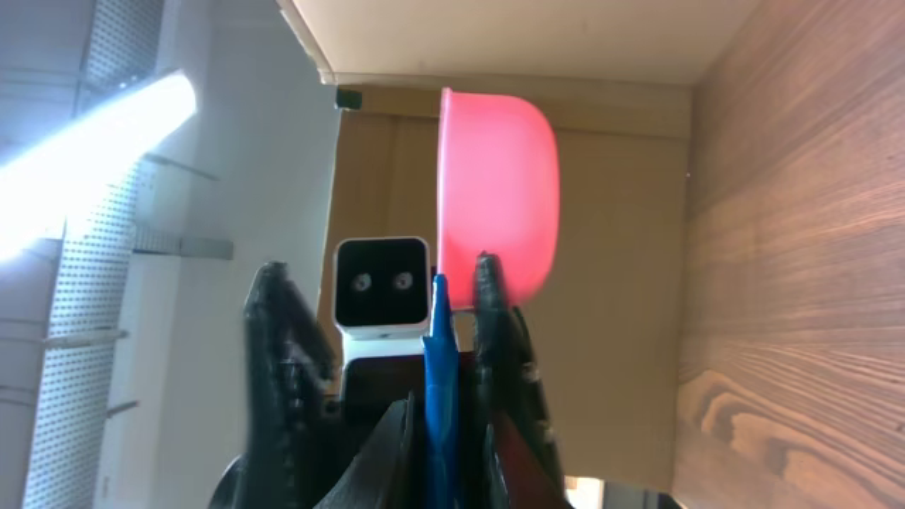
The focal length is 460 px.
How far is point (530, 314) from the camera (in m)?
0.898
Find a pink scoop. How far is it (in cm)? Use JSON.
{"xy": [498, 178], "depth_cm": 13.7}
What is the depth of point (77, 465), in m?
1.733
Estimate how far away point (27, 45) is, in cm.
159.1
